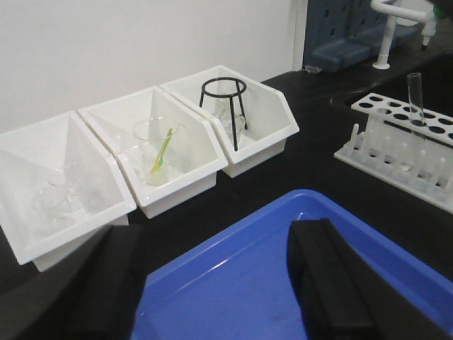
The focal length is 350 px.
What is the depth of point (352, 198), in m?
0.566
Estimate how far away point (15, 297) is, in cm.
7.7
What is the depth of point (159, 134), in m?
0.673
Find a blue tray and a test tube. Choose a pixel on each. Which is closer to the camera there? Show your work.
Blue tray: pixel (227, 290), depth: about 44.5 cm
Test tube: pixel (414, 78), depth: about 53.8 cm
Compare the depths: 44.5 < 53.8
Answer: blue tray
